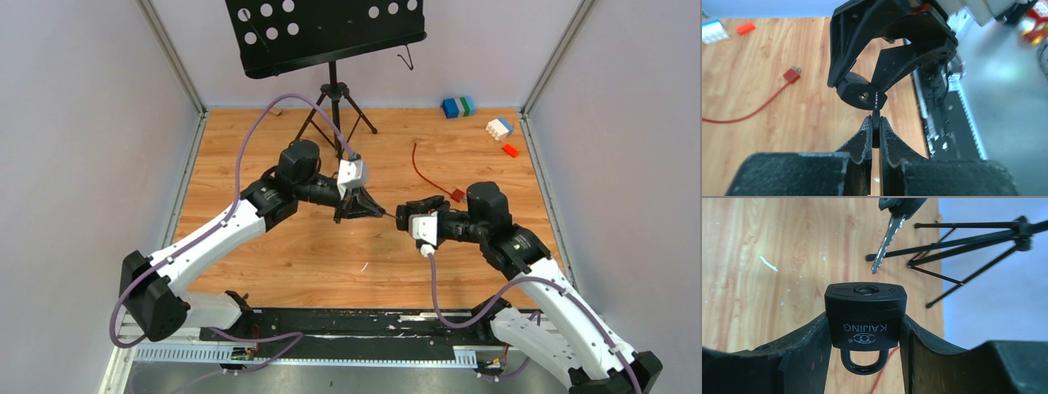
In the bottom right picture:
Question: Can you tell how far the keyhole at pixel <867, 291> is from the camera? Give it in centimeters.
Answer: Close to 12.6 cm.

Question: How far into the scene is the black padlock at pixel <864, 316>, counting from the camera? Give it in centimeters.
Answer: That's 11.7 cm.

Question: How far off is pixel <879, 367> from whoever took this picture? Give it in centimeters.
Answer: Somewhere near 15.3 cm.

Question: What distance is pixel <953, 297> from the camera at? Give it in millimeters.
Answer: Roughly 668 mm.

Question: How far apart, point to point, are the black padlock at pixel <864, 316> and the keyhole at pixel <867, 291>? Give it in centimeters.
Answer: Close to 1.9 cm.

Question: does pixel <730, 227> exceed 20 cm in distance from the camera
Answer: yep

